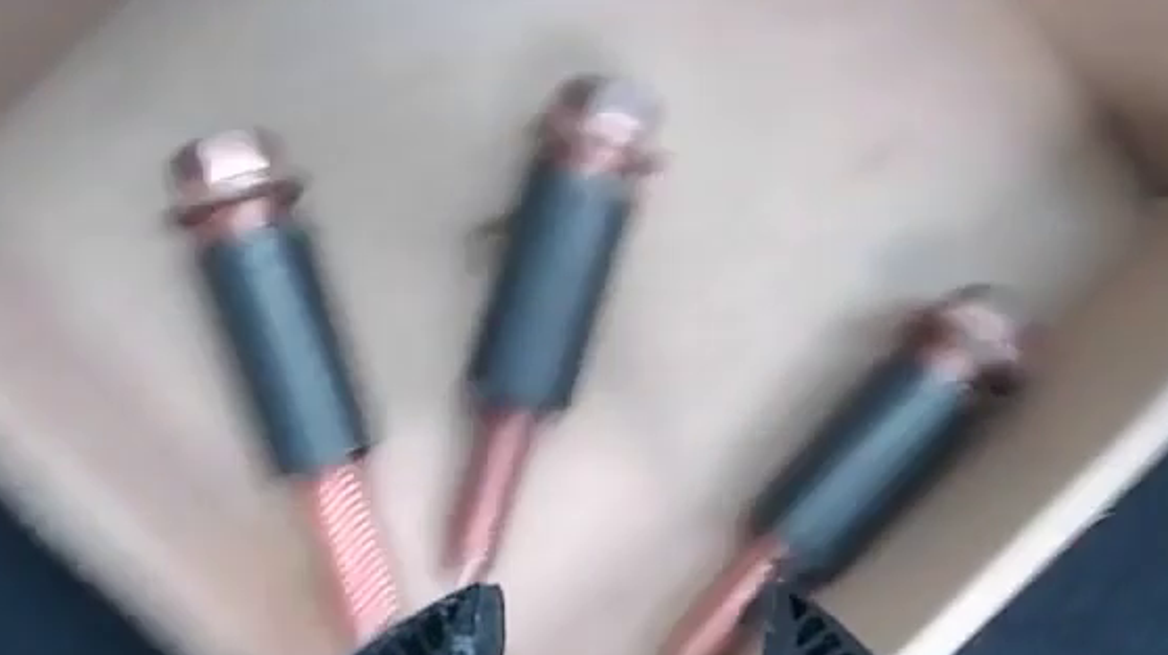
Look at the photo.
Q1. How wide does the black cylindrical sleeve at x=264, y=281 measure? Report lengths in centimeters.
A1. 1.6 centimetres.

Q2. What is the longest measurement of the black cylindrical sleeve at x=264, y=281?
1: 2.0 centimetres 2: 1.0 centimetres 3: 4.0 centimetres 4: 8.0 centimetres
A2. 3

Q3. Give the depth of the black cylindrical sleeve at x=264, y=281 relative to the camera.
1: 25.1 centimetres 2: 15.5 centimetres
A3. 2

